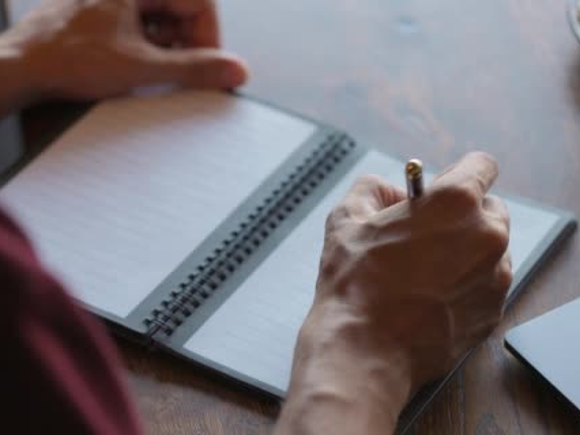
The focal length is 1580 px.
**Question:** Could you work out the distance between the lined notebook page @ column 294, row 282 and pixel column 51, row 299 in millimetres? Digits only.
**Answer:** 266

**Question:** Not the pixel distance, the real one: how far is the notebook spiral binding @ column 248, row 234 from pixel column 55, row 185 in millimetres? Digits only.
**Answer:** 123

**Question:** Depth to the notebook spiral binding, please. Report lengths in millimetres. Digits only.
**Answer:** 859

